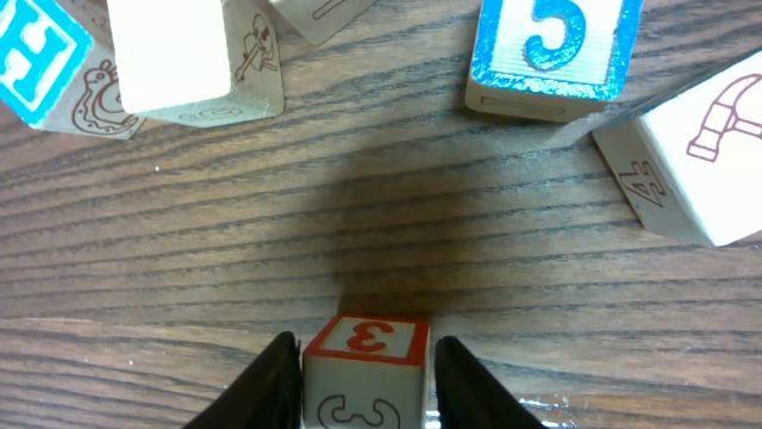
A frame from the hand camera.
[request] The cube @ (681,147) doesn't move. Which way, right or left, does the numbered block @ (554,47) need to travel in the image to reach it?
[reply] right
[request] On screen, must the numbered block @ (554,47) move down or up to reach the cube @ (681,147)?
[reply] down
